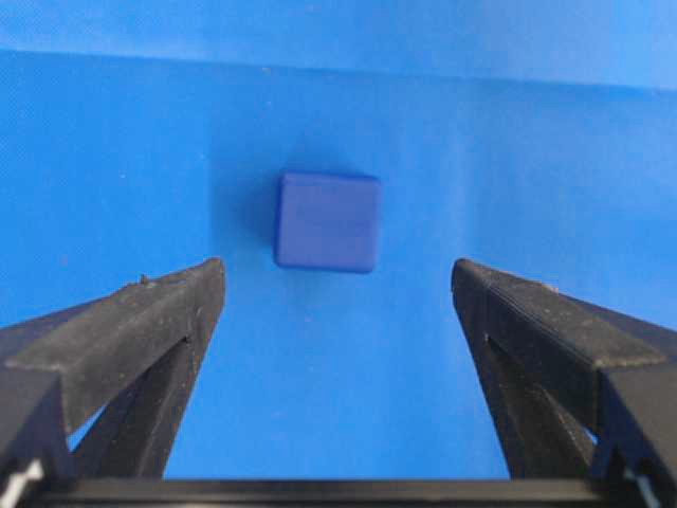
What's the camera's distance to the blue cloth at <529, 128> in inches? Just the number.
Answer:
12.0
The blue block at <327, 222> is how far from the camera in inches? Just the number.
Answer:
10.4
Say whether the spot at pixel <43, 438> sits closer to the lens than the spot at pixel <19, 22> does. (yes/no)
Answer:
yes
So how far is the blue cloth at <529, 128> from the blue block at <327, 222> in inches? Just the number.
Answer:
4.3
